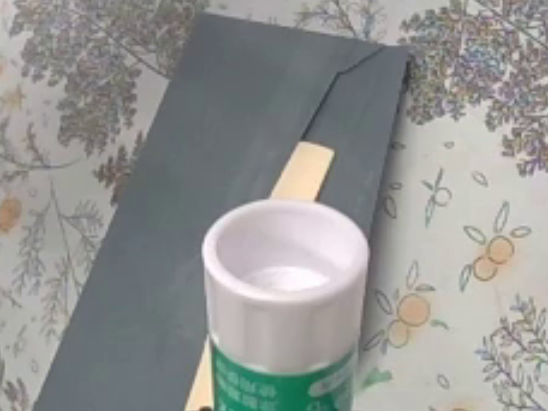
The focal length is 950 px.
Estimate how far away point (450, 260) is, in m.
0.325
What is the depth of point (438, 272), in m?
0.327
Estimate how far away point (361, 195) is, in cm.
35.3
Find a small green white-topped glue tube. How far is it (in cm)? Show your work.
Pixel: (287, 263)
Endpoints: (215, 409), (349, 409)
Apparent size = 349 - 215 = 134 px
True size: about 1.8 cm
Depth = focal length * true size / apparent size = 950 * 1.8 / 134 = 12.8 cm
